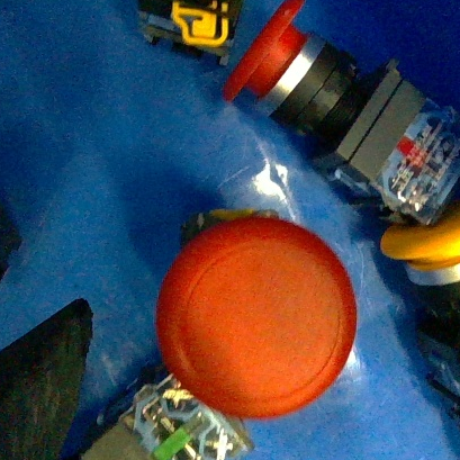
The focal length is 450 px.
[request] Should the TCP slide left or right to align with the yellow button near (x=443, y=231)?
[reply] right
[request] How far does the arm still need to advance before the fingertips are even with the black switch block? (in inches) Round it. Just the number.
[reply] 2
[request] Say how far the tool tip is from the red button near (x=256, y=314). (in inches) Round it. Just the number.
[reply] 1
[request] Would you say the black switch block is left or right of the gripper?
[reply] left
